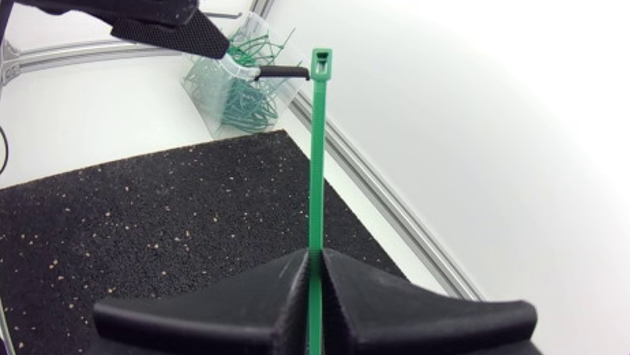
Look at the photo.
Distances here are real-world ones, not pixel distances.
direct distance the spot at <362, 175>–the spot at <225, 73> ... 35.0 cm.
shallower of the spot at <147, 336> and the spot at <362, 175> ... The spot at <147, 336>.
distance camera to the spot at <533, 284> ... 46.9 cm.
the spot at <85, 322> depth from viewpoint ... 25.2 cm.
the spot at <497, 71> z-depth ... 44.9 cm.
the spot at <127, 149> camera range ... 45.3 cm.
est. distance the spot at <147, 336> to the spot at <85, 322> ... 34.9 cm.
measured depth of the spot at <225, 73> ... 46.9 cm.
